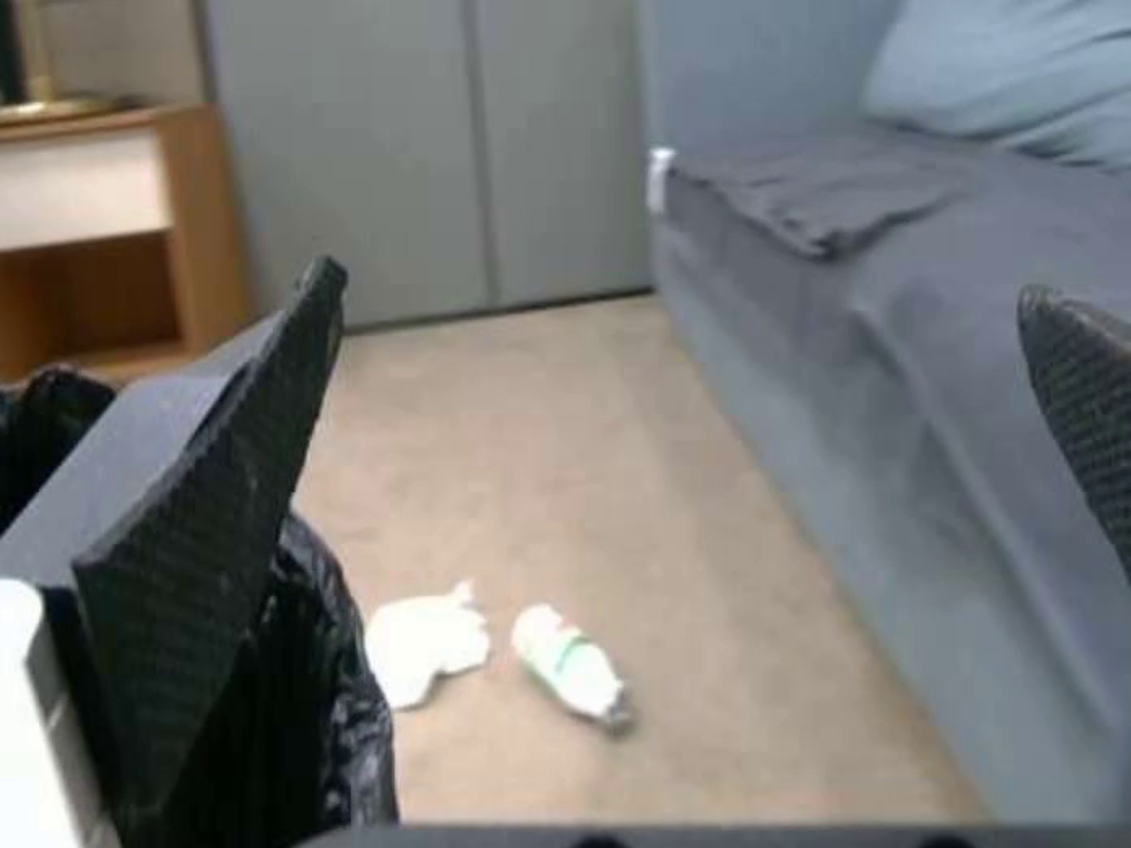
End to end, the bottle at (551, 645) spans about 148 millimeters.
